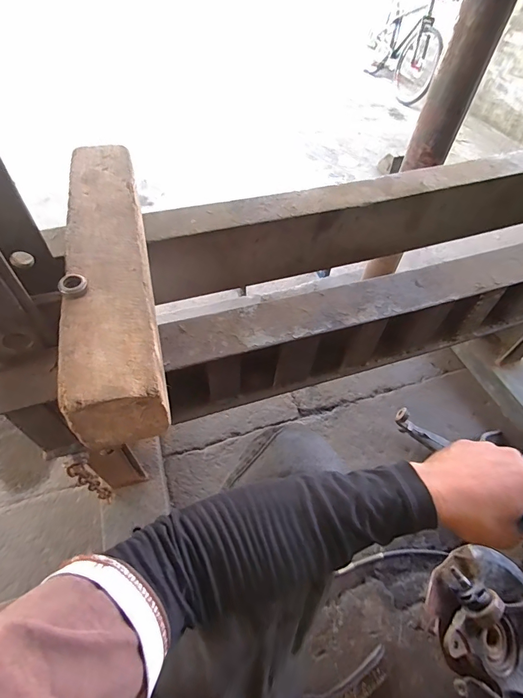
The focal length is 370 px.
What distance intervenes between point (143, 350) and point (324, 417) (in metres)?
0.737

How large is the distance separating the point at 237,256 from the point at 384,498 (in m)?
0.412

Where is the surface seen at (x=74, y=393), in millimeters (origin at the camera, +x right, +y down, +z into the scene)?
(-138, 33, 277)

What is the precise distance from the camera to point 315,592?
14.68 inches

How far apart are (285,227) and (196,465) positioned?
0.577 m

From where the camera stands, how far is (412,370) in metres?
1.056

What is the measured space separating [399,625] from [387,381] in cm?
55.5

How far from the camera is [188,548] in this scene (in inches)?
11.24

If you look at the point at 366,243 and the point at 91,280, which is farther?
the point at 366,243

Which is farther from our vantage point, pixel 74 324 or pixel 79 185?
pixel 79 185

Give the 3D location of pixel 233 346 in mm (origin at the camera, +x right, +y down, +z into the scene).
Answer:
(-30, -3, 406)

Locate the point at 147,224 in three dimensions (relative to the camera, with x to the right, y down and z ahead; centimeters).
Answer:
(-15.6, -17.1, 51.4)

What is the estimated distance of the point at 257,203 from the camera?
1.887 ft

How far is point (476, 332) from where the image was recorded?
1.967ft

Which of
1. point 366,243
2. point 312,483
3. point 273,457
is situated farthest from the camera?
point 366,243

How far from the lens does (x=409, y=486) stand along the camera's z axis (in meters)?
0.319

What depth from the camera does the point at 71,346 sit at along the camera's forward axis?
30.3cm

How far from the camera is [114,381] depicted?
284 millimetres

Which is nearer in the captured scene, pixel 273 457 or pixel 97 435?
pixel 97 435

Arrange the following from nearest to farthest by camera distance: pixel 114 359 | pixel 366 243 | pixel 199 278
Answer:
pixel 114 359 → pixel 199 278 → pixel 366 243

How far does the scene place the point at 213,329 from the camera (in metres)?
0.419

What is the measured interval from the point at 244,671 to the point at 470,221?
0.898 meters

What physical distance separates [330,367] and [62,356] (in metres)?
0.343
